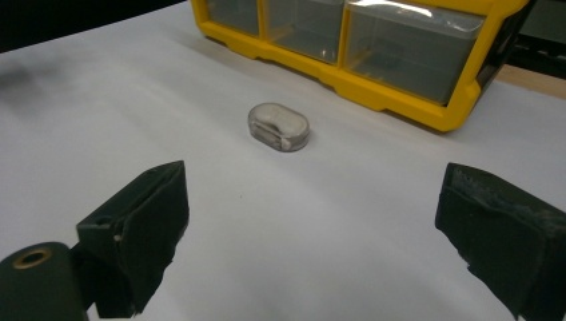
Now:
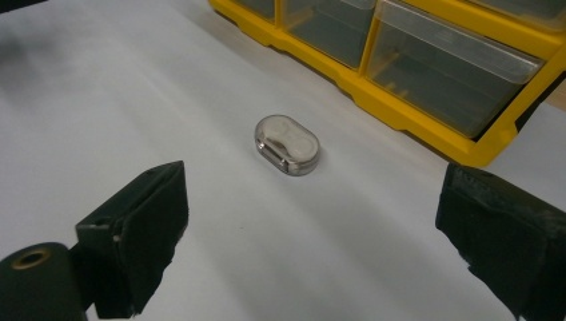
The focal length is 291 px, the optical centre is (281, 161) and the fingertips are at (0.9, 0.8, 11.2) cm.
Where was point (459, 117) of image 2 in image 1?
[431, 87]
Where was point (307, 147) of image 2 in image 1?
[297, 125]
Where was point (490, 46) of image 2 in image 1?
[441, 13]
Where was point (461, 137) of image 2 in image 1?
[435, 105]
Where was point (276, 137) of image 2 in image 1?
[268, 119]
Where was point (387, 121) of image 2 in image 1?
[369, 103]
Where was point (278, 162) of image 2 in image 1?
[272, 139]
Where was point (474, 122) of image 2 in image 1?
[444, 89]
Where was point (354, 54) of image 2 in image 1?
[332, 54]
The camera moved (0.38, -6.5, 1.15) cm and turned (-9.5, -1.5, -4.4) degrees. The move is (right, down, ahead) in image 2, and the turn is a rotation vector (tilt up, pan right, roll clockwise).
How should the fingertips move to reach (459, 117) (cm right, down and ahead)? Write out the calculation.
Same point in image 1: (431, 87)
Lens distortion: small
Corrected for the turn = (431, 87) rotated by (9.5, 1.5, 4.4) degrees = (457, 45)
Shift in y = 45 − 117 = -72 px
Pixels from centre = 45 − 161 = -116 px
Depth = (focal length × move down − pixels from centre × move ahead) ÷ shift = (291 × (-6.5) − (-116) × 1.15) ÷ (-72) = (-1891.5 − (-133.4)) ÷ (-72) = -1758.1 ÷ (-72) = 24.4 cm
Right of the camera ≈ 15.1 cm
Down from the camera ≈ -3.7 cm
From the fingertips = (right, down, depth) − fingertips = (15.1, -3.7, 24.4) − (0.9, 0.8, 11.2) = (14.2, -4.5, 13.2) cm
Is that point where the fingertips would close? no
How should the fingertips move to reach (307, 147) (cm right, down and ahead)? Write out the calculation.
Same point in image 1: (297, 125)
Lens distortion: small
Corrected for the turn = (297, 125) rotated by (9.5, 1.5, 4.4) degrees = (310, 76)
Shift in y = 76 − 147 = -71 px
Pixels from centre = 76 − 161 = -85 px
Depth = (focal length × move down − pixels from centre × move ahead) ÷ shift = (291 × (-6.5) − (-85) × 1.15) ÷ (-71) = (-1891.5 − (-97.75)) ÷ (-71) = -1793.75 ÷ (-71) = 25.3 cm
Right of the camera = (x − centre x) × depth ÷ focal length = (307 − 281) × 25.3 ÷ 291 = 2.3 cm
Down from the camera = (y − centre y) × depth ÷ focal length = (147 − 161) × 25.3 ÷ 291 = -1.2 cm
From the fingertips = (right, down, depth) − fingertips = (2.3, -1.2, 25.3) − (0.9, 0.8, 11.2) = (1.4, -2.0, 14.1) cm
Is that point where the fingertips would close? no
